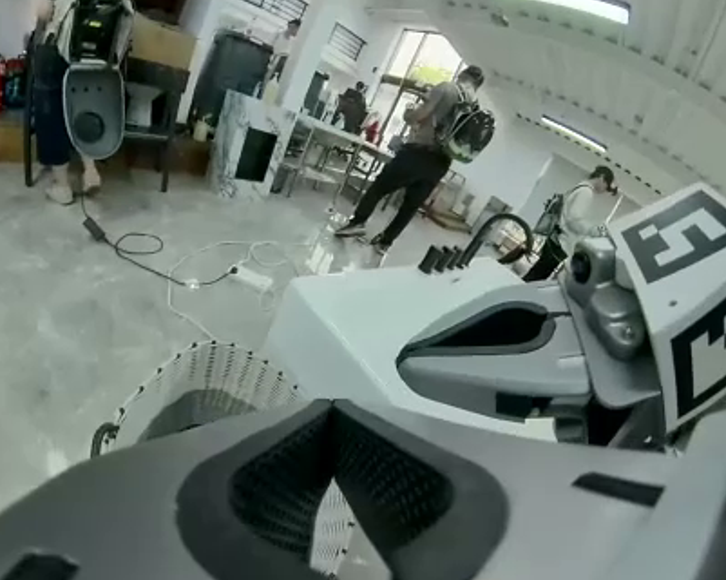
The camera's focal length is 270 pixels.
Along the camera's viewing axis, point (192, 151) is 1.94 meters out.
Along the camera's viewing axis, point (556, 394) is 0.11 meters out.
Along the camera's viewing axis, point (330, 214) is 2.66 meters out.
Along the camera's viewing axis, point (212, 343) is 0.48 meters out.
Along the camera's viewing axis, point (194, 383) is 0.50 meters out.
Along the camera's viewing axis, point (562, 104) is 3.40 meters out.
